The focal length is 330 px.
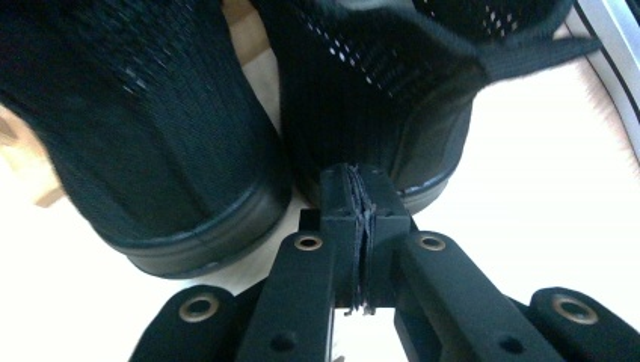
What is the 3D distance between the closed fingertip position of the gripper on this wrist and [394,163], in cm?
2.2

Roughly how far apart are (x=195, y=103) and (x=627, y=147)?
0.744ft

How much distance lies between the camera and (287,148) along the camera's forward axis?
16.0 centimetres

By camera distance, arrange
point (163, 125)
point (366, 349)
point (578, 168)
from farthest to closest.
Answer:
1. point (578, 168)
2. point (366, 349)
3. point (163, 125)

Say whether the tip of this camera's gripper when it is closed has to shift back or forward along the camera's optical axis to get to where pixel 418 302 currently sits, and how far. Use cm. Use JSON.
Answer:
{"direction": "back", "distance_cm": 4.3}

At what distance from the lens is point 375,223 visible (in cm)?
7.9

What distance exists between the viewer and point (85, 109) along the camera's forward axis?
0.082 meters

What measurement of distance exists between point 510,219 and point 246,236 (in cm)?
13.5

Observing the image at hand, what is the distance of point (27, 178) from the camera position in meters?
0.167

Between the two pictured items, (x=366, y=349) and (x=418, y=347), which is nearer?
(x=418, y=347)

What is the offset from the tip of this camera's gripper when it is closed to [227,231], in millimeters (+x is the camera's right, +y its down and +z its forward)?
(-43, 10, 3)

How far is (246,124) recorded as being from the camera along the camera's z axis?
11.6 cm

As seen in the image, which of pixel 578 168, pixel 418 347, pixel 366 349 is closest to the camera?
pixel 418 347

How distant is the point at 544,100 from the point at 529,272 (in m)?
0.102

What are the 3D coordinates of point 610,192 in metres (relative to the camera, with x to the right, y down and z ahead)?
(0.156, 0.006, 0.175)

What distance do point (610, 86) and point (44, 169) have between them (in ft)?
1.042

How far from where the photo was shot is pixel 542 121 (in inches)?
7.39

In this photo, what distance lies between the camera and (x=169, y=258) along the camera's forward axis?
0.117 meters

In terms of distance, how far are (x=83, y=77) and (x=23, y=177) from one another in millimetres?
134

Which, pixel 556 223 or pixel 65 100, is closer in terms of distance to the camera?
pixel 65 100

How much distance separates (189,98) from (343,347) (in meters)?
0.126

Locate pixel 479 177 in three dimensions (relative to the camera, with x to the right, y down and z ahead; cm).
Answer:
(8.6, -0.2, 17.7)

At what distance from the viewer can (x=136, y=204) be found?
0.103 metres

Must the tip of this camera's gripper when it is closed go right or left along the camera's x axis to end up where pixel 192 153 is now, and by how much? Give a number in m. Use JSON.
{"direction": "left", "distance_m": 0.049}

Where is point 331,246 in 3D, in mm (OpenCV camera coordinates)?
(2, 14, 73)

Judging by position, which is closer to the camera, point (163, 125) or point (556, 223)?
point (163, 125)

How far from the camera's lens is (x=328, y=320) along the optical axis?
5.3cm
